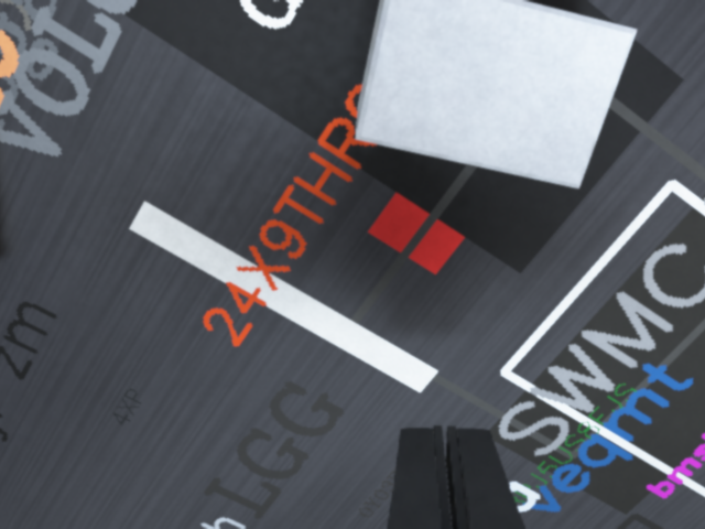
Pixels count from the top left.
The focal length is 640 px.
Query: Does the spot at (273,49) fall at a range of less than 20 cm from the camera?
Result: Yep
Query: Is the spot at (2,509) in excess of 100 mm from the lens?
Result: Yep
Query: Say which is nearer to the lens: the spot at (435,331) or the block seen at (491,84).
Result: The block seen at (491,84) sits closer.
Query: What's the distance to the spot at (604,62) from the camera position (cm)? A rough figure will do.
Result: Roughly 9 cm.
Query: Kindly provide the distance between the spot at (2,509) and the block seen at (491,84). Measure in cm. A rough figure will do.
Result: Straight line: 17 cm.
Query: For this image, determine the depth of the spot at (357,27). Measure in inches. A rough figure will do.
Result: Approximately 5 in.
